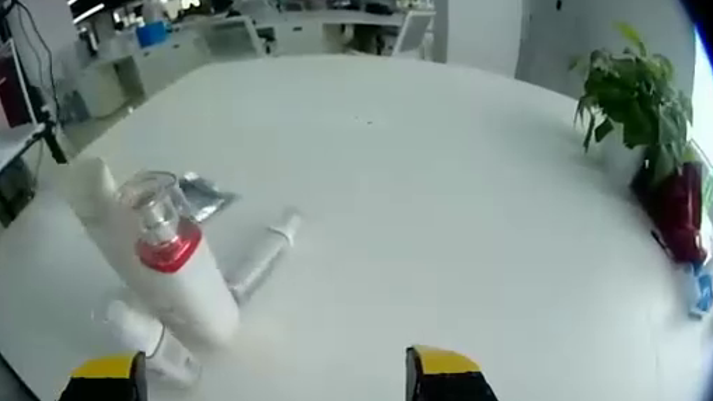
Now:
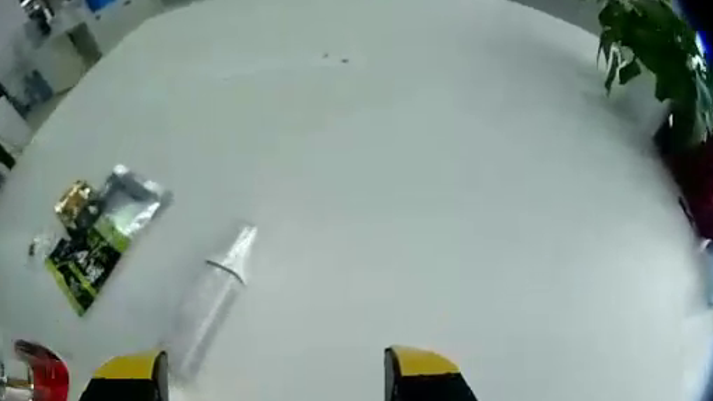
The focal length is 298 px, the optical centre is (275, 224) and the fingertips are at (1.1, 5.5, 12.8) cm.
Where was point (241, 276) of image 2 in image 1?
[290, 242]
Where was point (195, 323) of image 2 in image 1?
[248, 270]
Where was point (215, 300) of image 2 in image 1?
[269, 254]
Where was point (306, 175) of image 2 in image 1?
[338, 193]
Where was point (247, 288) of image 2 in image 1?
[290, 255]
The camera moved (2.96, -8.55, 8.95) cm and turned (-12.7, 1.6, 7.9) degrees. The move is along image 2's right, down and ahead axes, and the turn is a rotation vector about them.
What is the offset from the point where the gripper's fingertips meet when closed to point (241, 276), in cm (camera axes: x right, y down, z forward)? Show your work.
In image 1: (290, 242)
Lens distortion: small
Corrected for the turn = (290, 242) rotated by (12.7, -1.6, -7.9) degrees = (280, 174)
Parallax in y = 174 - 276 = -102 px
Pixels from centre = 174 - 224 = -50 px
Depth = (focal length * move down - pixels from centre * move ahead) / parallax = (298 * (-8.55) - (-50) * 8.95) / (-102) = (-2547.9 - (-447.5)) / (-102) = -2100.4 / (-102) = 20.6 cm
Right of the camera = (x - centre x) * depth / focal length = (241 - 275) * 20.6 / 298 = -2.4 cm
Down from the camera = (y - centre y) * depth / focal length = (276 - 224) * 20.6 / 298 = 3.6 cm
From the fingertips = (right, down, depth) - fingertips = (-2.4, 3.6, 20.6) - (1.1, 5.5, 12.8) = (-3.5, -1.9, 7.8) cm
Between the fingers? no
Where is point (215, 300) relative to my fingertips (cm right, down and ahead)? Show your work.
In image 1: (269, 254)
Lens distortion: small
Corrected for the turn = (269, 254) rotated by (12.7, -1.6, -7.9) degrees = (260, 189)
Parallax in y = 189 - 300 = -111 px
Pixels from centre = 189 - 224 = -35 px
Depth = (focal length * move down - pixels from centre * move ahead) / parallax = (298 * (-8.55) - (-35) * 8.95) / (-111) = (-2547.9 - (-313.25)) / (-111) = -2234.65 / (-111) = 20.1 cm
Right of the camera ≈ -4.2 cm
Down from the camera ≈ 5.4 cm
From the fingertips = (right, down, depth) - fingertips = (-4.2, 5.4, 20.1) - (1.1, 5.5, 12.8) = (-5.3, -0.1, 7.3) cm
Between the fingers? no
